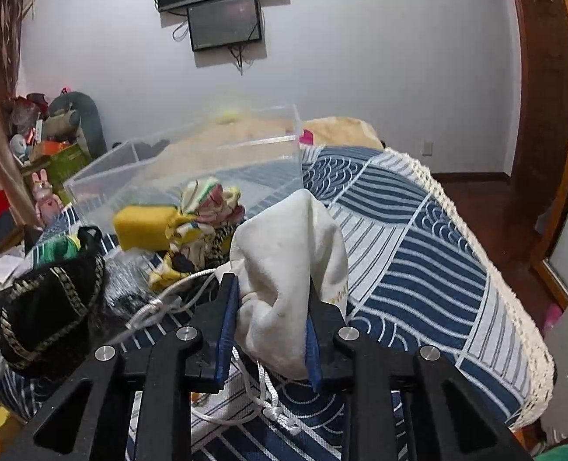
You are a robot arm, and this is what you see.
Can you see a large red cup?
no
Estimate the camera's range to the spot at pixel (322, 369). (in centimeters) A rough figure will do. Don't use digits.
seven centimetres
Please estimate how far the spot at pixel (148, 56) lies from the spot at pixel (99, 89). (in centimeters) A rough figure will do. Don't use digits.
forty-two centimetres
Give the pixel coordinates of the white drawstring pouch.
(289, 251)
